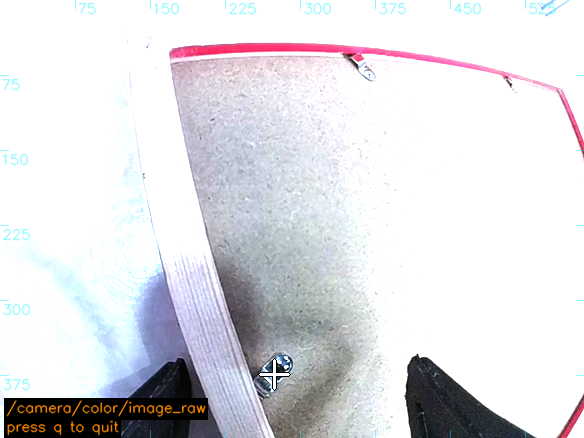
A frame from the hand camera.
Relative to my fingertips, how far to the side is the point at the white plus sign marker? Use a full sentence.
Centering the tool tip on the point at the white plus sign marker calls for a sideways translation of 0.7cm left.
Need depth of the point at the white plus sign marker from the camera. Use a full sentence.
The depth of the point at the white plus sign marker is 9.7cm.
